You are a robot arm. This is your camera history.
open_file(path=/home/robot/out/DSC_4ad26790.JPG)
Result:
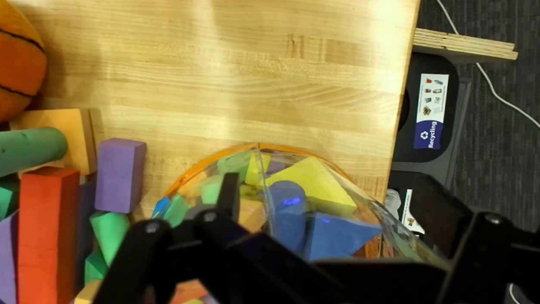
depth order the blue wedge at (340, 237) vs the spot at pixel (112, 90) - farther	The spot at pixel (112, 90).
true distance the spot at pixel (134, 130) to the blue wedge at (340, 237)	26.4 cm.
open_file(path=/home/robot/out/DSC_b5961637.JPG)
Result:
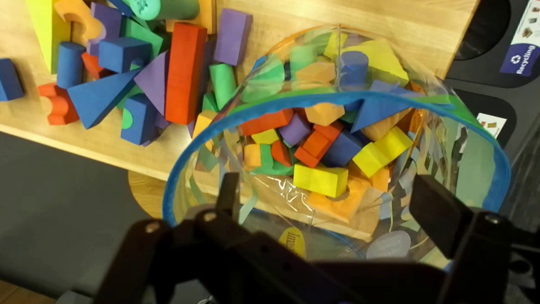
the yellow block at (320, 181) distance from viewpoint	47.8 cm.
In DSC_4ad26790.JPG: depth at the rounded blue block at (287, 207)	29.9 cm.
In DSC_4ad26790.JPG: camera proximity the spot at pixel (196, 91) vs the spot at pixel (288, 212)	The spot at pixel (288, 212).
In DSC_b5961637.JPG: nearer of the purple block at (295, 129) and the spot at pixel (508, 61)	The purple block at (295, 129).
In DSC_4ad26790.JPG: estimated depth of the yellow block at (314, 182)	32.6 cm.
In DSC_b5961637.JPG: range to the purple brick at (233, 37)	47.0 cm.
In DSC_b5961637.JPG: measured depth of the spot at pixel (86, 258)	201.1 cm.
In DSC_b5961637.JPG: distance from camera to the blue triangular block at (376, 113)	40.9 cm.
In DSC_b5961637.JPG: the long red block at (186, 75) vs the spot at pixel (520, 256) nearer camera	The spot at pixel (520, 256).
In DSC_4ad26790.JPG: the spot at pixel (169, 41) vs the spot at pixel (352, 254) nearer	The spot at pixel (352, 254).
